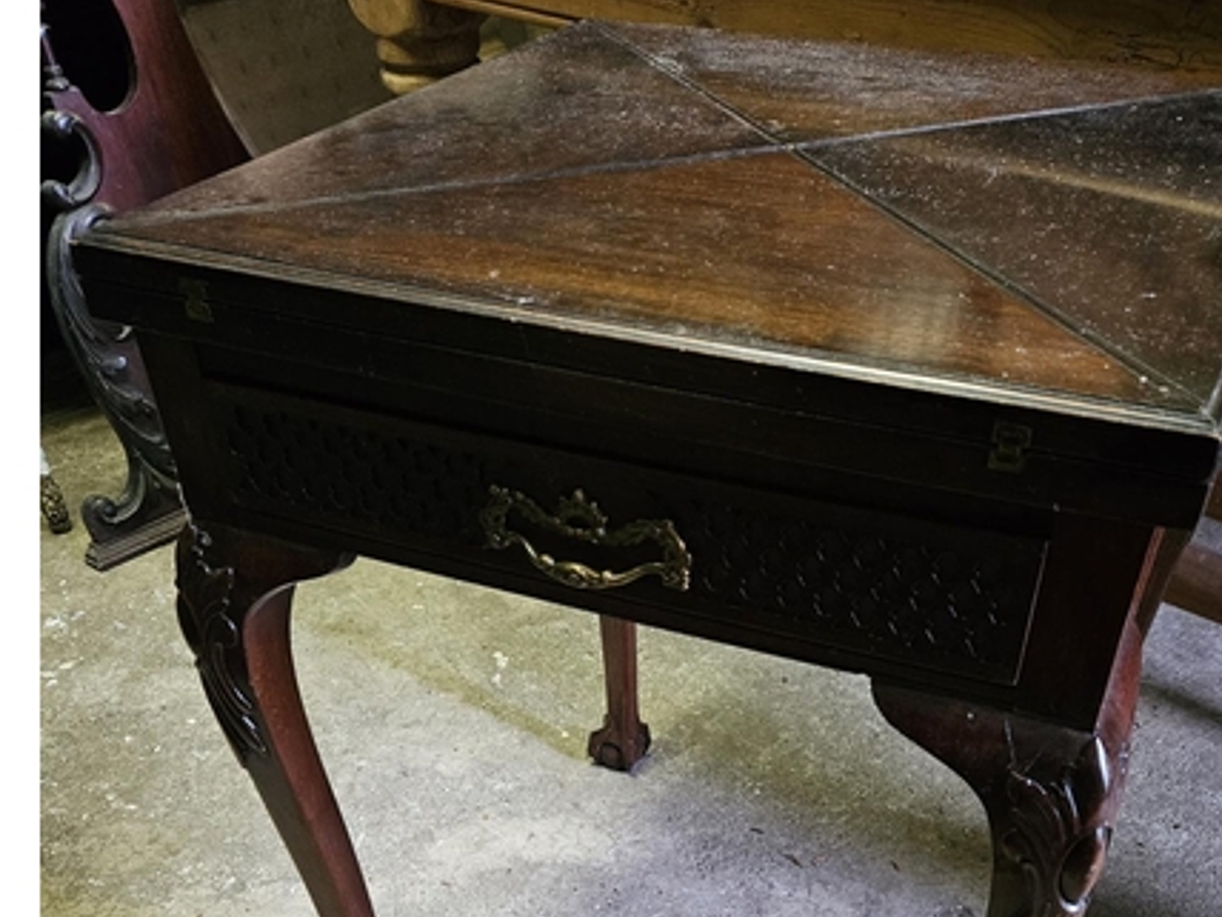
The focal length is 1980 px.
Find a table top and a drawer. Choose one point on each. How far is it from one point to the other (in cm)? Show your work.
Table top: pixel (806, 212), depth ≈ 98.3 cm
Drawer: pixel (629, 538), depth ≈ 92.8 cm
Gap across the image ≈ 18.6 cm
Depth gap = 98.3 − 92.8 = 5.5 cm
Straight-line distance = √(gap across the image² + depth gap²) = √(18.6² + 5.5²) = 19.4 cm
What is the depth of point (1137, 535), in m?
0.844
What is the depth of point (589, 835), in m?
1.517
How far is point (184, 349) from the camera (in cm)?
96.8
